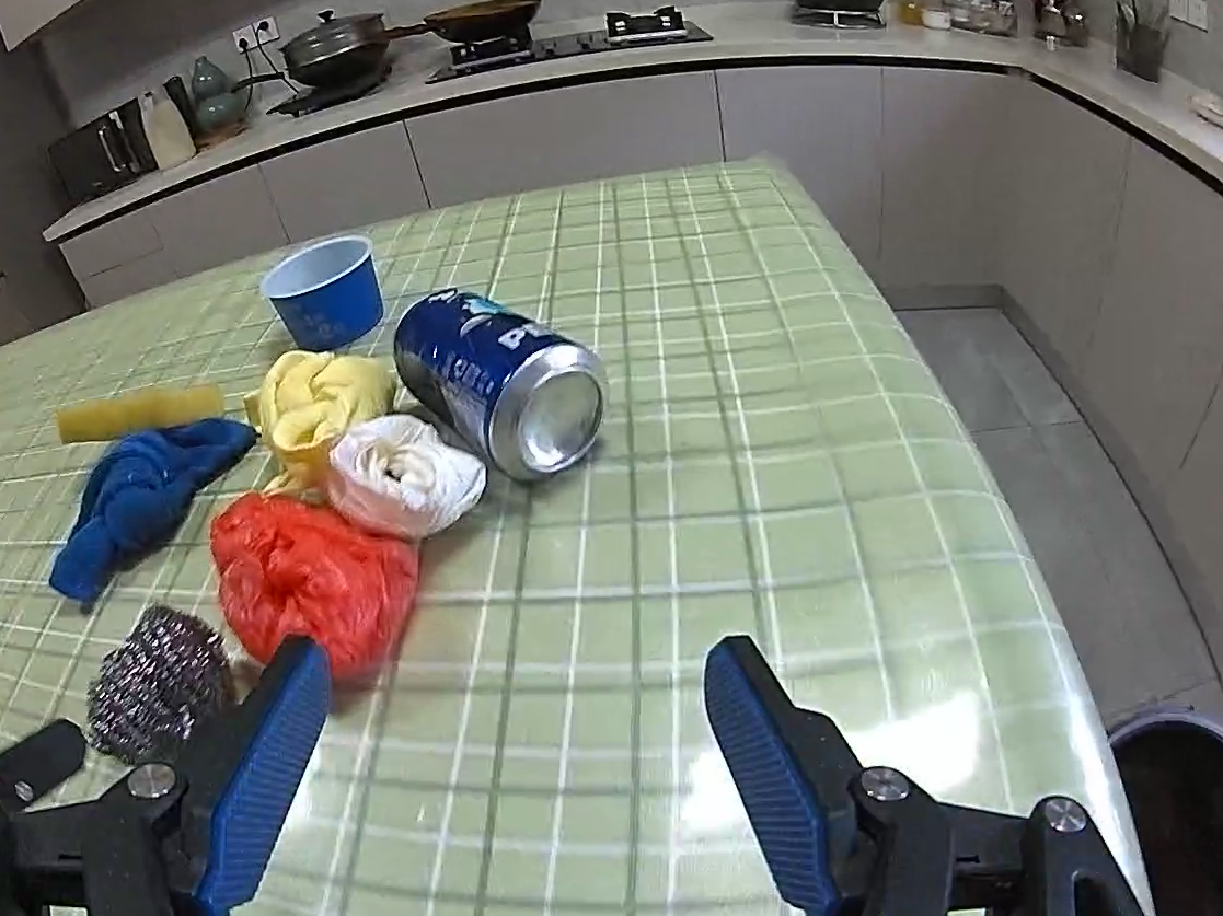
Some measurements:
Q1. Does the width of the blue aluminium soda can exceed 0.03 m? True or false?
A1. True.

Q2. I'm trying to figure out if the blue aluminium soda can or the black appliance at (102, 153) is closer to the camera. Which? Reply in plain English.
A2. Of the blue aluminium soda can and the black appliance at (102, 153), the camera is closer to the blue aluminium soda can.

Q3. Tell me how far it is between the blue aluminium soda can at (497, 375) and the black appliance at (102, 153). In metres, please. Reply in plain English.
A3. distance from the blue aluminium soda can at (497, 375) to the black appliance at (102, 153) is roughly 2.216 m

